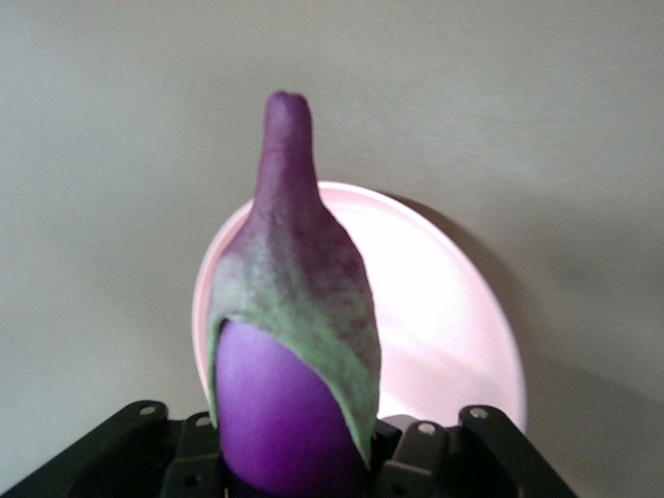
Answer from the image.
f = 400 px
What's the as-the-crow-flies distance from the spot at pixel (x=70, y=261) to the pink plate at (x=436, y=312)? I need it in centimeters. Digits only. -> 35.4
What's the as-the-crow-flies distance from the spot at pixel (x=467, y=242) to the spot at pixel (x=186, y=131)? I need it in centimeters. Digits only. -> 20.6
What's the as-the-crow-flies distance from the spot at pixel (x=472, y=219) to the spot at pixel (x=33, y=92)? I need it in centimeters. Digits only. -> 41.1
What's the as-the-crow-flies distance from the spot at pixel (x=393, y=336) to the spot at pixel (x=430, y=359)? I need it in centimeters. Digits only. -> 2.2
